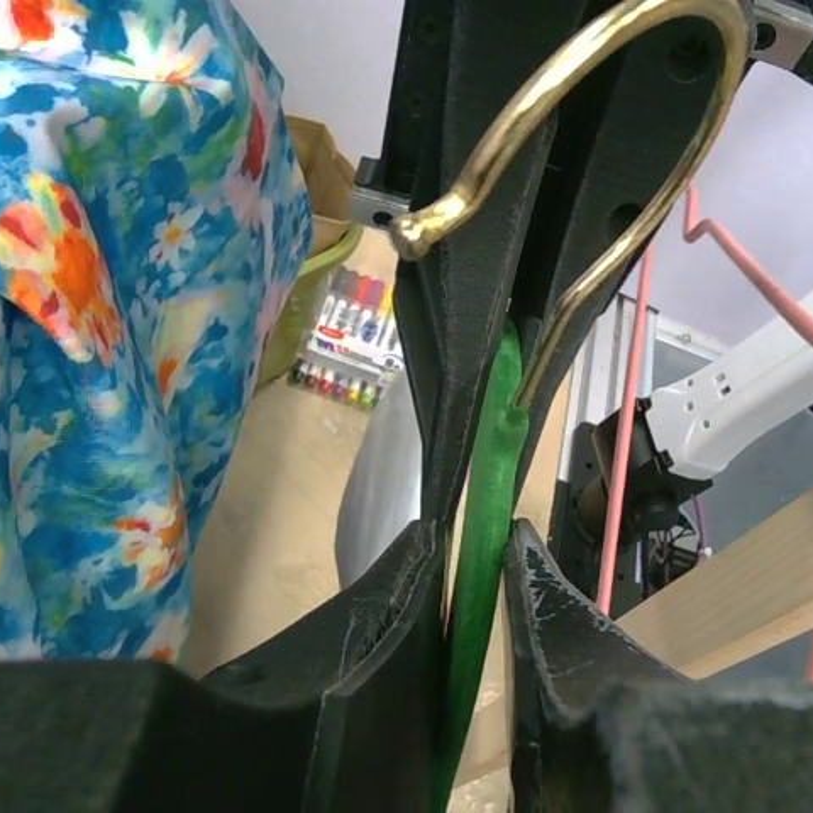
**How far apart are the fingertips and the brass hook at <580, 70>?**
Close to 9.0 cm.

